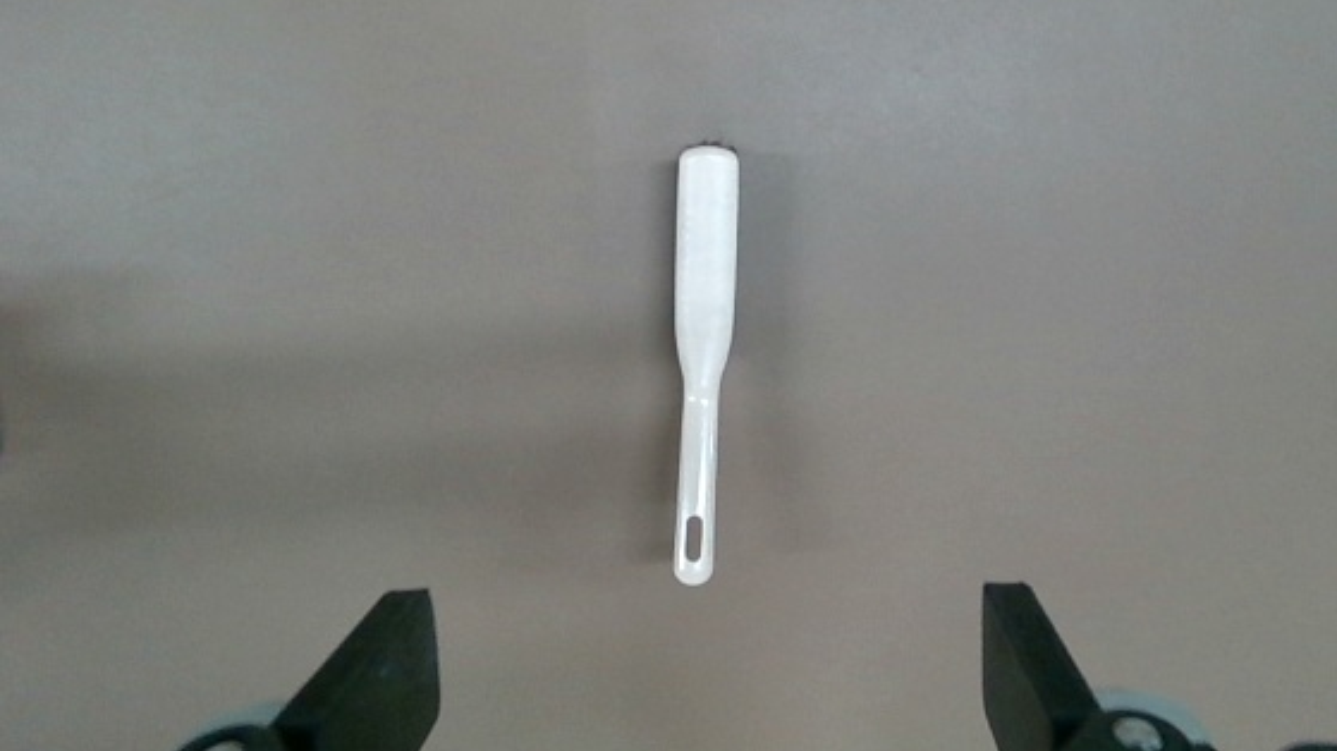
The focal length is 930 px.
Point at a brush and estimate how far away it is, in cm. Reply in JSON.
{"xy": [699, 362], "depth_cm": 61.7}
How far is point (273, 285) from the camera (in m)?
0.64
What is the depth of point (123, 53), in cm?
62.0
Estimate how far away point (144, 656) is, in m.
0.66
